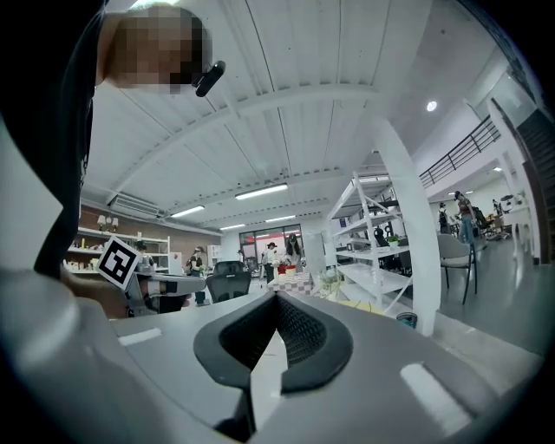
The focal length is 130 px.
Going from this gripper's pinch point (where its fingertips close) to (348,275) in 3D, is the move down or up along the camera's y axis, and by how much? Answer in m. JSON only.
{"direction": "down", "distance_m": 0.856}

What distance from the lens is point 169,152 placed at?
4.533 feet

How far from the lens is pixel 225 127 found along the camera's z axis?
1.48 meters

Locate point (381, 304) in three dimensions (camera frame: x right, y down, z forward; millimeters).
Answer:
(1105, 843, 1043)

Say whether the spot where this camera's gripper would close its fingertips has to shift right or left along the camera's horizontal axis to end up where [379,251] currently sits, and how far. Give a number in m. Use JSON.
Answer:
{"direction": "right", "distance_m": 1.112}

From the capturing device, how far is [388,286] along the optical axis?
46.07 inches

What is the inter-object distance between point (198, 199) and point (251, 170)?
75.82 inches

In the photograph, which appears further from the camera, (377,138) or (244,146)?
(244,146)

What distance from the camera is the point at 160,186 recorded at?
2323 millimetres

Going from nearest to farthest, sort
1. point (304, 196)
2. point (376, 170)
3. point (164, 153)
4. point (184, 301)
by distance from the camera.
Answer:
point (184, 301)
point (164, 153)
point (304, 196)
point (376, 170)

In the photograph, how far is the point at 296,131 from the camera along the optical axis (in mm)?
1706

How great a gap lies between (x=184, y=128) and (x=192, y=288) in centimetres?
205.2

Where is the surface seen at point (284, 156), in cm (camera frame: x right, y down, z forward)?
(12.8, -128.1, 225.4)

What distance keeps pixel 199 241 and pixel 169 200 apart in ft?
8.40

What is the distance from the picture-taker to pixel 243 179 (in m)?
2.80

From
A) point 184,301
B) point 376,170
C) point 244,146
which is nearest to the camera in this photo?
point 184,301

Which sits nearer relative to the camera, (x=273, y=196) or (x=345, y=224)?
(x=273, y=196)

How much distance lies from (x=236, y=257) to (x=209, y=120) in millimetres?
4426

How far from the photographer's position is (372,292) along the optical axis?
3.956 ft

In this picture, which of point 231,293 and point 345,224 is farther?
point 345,224

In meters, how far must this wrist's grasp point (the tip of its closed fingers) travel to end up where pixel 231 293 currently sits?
1.57

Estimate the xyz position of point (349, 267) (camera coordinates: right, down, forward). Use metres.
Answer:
(1.663, 0.960, 2.689)

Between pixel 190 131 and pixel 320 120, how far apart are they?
1743 mm

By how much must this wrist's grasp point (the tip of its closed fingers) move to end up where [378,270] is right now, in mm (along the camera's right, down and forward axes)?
(1061, 420, 1014)

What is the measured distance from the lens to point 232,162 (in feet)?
7.26

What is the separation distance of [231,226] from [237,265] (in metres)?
3.73

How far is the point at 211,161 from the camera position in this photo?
2065mm
